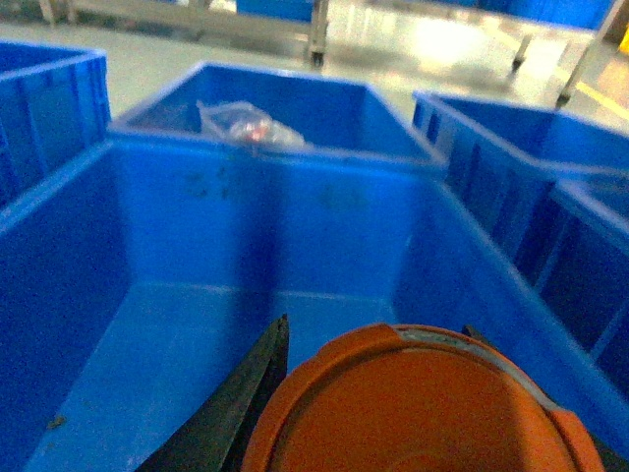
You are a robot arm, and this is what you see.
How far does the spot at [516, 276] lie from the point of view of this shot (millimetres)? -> 260
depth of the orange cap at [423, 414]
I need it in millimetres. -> 62
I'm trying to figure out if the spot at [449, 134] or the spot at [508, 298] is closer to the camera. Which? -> spot at [508, 298]
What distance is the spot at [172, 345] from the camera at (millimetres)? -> 373
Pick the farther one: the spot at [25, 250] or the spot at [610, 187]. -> spot at [610, 187]
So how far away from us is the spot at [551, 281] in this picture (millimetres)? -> 442
